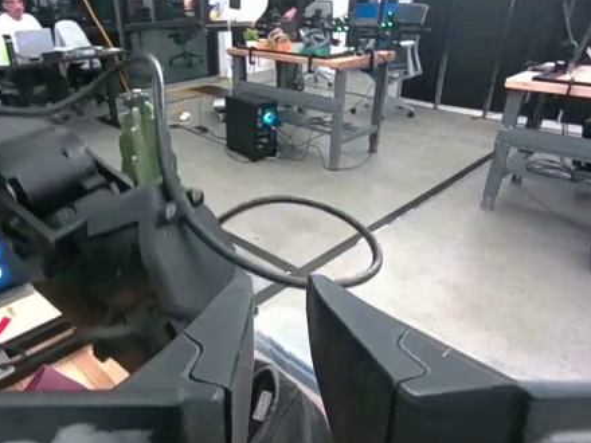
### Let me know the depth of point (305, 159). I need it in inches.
150.1 in

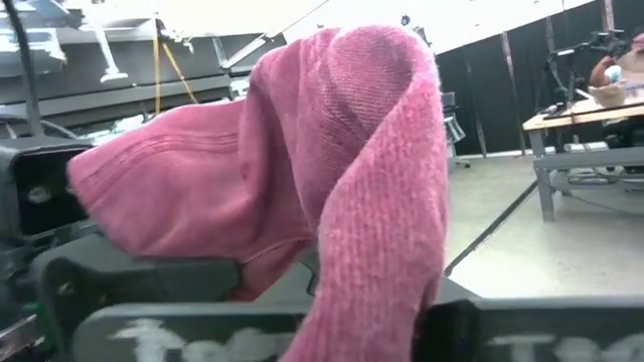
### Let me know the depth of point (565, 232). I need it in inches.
96.1 in

